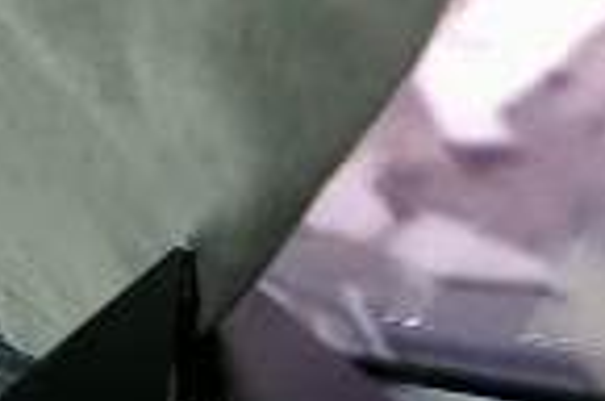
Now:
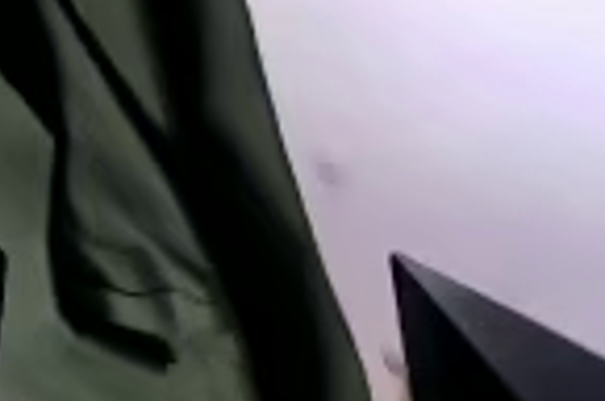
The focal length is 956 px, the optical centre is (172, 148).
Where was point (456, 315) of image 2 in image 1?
on the gripper
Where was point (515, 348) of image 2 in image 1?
on the gripper
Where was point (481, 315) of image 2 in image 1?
on the gripper
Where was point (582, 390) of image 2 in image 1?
on the gripper
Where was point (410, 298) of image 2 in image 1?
on the gripper
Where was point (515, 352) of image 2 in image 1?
on the gripper
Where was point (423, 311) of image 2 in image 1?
on the gripper
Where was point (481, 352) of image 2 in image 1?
on the gripper
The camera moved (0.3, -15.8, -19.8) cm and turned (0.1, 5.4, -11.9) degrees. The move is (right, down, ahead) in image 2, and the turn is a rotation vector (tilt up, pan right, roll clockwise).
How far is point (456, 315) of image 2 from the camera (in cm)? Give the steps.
Same point in image 1: it moves with the camera, so can't triangulate
Estimated depth ≈ 13.6 cm
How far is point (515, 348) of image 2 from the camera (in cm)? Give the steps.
Same point in image 1: it moves with the camera, so can't triangulate
Estimated depth ≈ 12.4 cm
